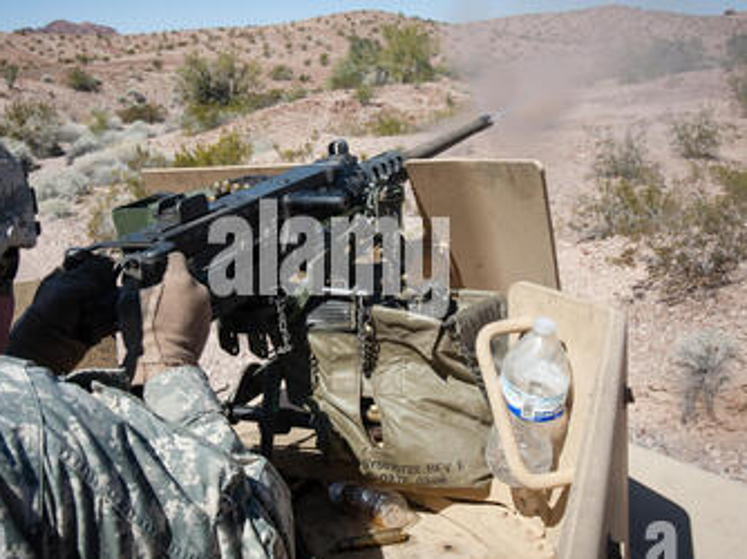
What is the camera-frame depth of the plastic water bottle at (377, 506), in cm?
229.5
